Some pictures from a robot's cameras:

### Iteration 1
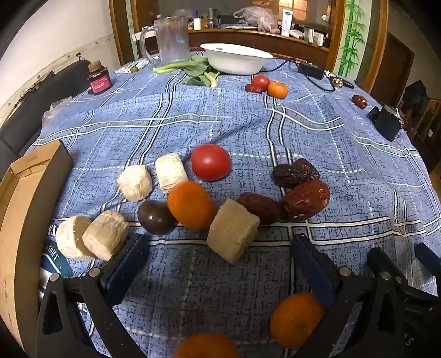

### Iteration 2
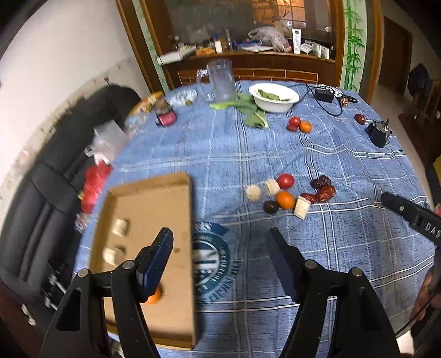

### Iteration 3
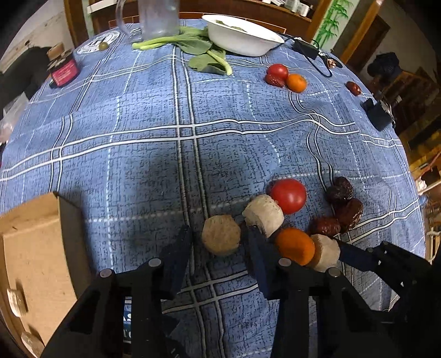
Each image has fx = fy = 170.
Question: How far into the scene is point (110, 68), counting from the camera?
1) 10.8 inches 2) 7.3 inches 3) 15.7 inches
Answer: 2

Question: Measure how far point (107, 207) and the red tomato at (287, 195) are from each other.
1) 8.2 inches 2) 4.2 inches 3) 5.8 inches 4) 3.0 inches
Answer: 3

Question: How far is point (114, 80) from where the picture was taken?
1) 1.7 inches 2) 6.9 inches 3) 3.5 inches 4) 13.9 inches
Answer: 2

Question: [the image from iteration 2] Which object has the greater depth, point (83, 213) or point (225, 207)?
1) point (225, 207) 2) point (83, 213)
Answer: 2

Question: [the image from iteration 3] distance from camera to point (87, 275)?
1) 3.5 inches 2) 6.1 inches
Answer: 1

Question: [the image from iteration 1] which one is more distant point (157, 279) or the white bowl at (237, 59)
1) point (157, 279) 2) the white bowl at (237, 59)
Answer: 2

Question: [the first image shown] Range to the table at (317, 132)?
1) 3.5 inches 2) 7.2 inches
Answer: 2

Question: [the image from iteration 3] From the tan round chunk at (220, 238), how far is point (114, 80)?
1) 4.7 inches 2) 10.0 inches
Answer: 2

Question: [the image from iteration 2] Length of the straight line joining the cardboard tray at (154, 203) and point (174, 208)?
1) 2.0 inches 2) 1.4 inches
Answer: 1

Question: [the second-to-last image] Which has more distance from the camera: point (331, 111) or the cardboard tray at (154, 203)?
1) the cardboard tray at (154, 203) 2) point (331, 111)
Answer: 2

